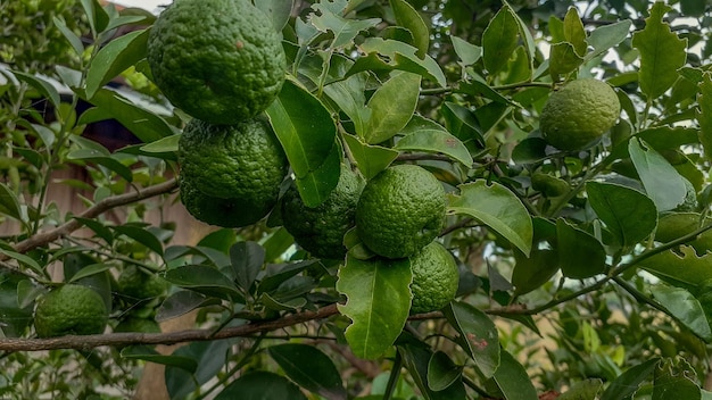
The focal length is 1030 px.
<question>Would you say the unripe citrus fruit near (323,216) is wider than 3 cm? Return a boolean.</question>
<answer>True</answer>
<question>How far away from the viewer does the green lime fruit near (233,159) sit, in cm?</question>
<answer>51.9 cm</answer>
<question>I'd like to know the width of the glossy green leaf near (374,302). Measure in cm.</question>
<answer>3.6 cm</answer>
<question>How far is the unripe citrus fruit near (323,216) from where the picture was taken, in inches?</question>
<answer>21.7 in</answer>
